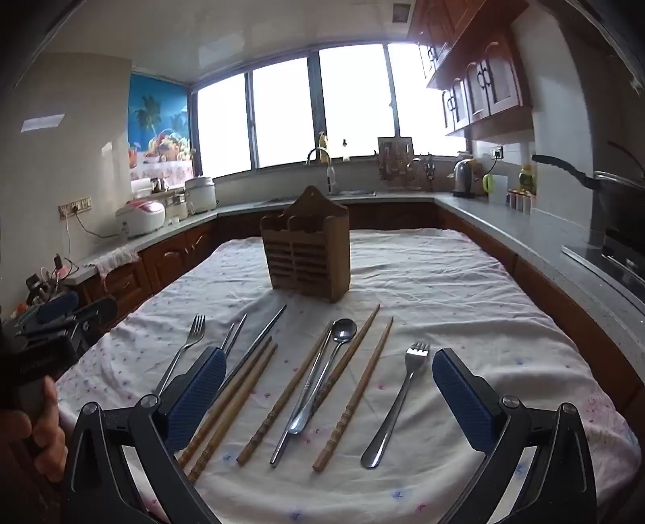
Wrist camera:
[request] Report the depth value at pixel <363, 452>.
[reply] 182 mm
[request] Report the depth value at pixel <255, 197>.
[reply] 2144 mm
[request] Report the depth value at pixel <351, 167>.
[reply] 1877 mm
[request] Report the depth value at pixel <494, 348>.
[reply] 258 mm
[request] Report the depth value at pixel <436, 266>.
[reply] 509 mm
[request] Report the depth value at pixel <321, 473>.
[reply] 162 mm
